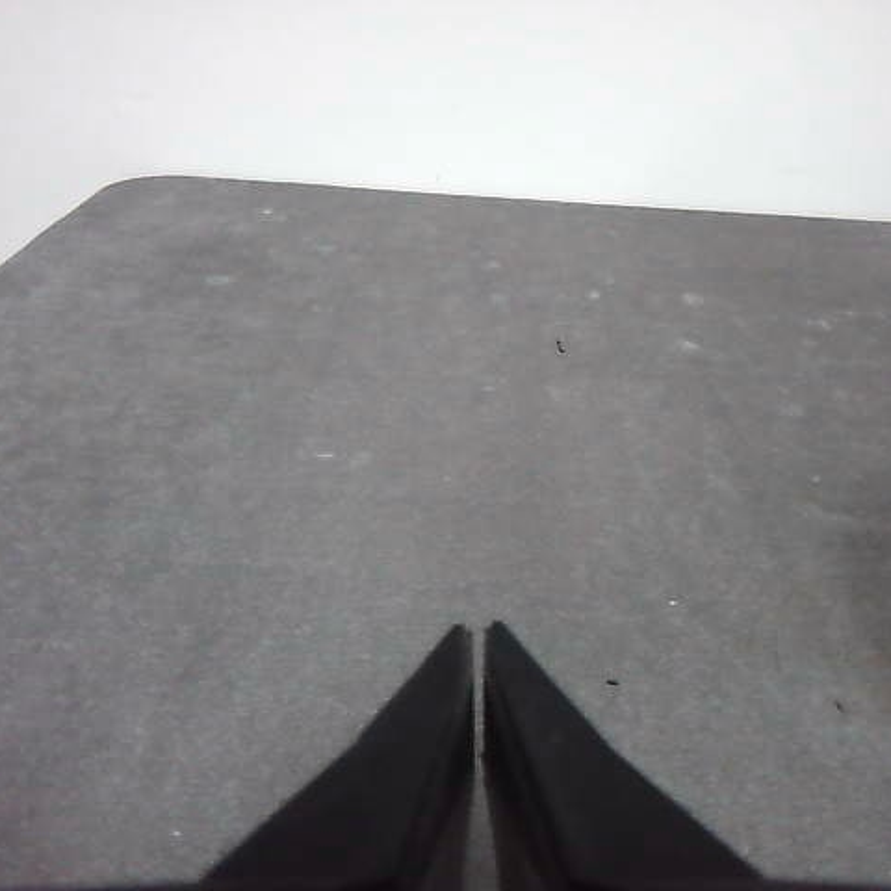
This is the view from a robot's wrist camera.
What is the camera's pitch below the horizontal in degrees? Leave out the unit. 33
